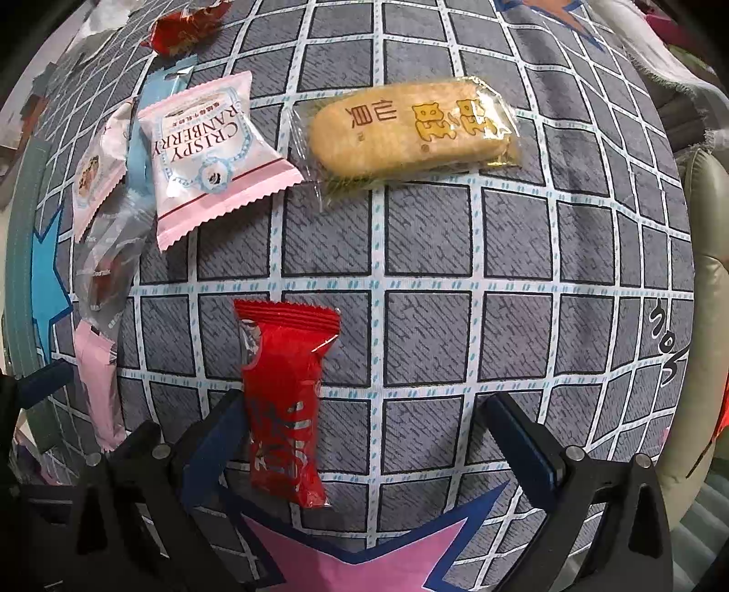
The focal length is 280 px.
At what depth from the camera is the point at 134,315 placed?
0.321 ft

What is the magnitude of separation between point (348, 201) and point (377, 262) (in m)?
0.025

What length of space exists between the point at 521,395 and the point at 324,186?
12.2 cm

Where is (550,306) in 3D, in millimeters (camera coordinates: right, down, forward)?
(84, -1, 104)

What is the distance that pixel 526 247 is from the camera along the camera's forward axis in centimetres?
10.1

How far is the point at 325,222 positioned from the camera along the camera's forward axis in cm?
9.8

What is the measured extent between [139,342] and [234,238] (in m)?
0.071

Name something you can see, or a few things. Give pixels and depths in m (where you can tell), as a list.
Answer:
- rice cracker (411, 130): 0.080 m
- red packet (281, 400)
- pink star (377, 563)
- small red wrapper (182, 27)
- cranberry packet (208, 154)

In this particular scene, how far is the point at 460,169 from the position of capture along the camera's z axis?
0.318 ft

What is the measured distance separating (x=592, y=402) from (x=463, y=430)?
0.276 feet

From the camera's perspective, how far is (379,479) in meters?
0.109

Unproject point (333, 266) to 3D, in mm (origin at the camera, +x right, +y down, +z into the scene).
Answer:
(-11, -15, 100)

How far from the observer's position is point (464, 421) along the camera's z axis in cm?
10.7

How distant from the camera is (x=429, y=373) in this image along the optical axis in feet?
0.344

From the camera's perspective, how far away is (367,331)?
102 millimetres
